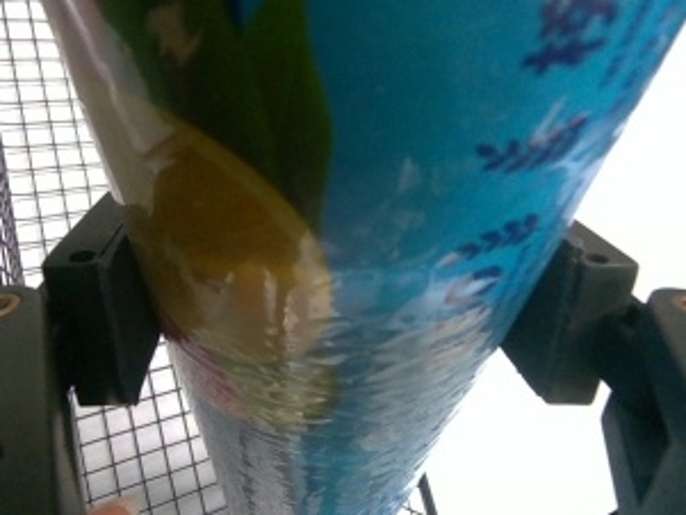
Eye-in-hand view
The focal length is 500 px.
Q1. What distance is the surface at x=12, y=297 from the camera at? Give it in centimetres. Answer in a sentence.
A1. The surface at x=12, y=297 sits about 7.0cm away.

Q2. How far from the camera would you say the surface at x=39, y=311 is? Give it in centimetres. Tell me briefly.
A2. 6.7cm from the camera.

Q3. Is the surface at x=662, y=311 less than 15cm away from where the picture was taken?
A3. Yes

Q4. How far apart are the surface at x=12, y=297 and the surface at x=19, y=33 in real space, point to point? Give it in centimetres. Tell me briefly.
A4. Just about 25.9cm.

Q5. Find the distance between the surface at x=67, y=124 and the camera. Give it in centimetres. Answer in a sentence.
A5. It's about 25.5cm away.

